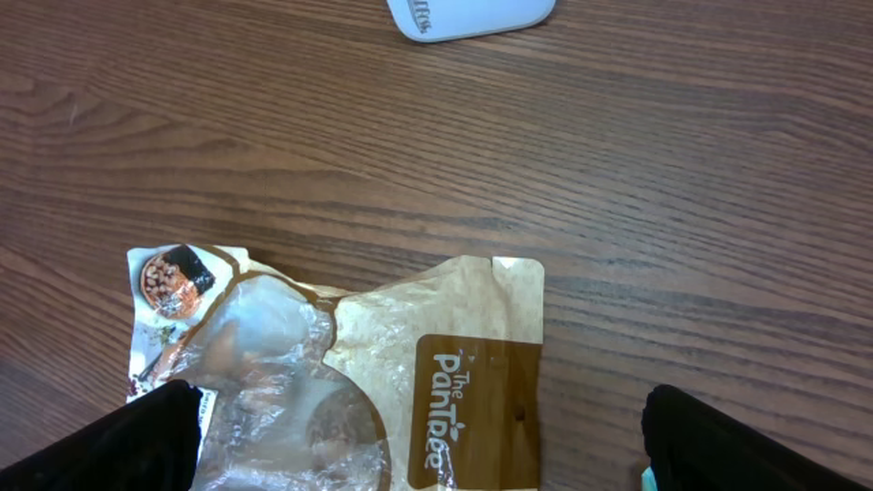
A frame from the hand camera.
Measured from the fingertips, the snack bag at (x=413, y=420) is 11.4 centimetres away.
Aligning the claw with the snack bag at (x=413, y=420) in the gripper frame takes 0.9 centimetres left and 8.4 centimetres down.
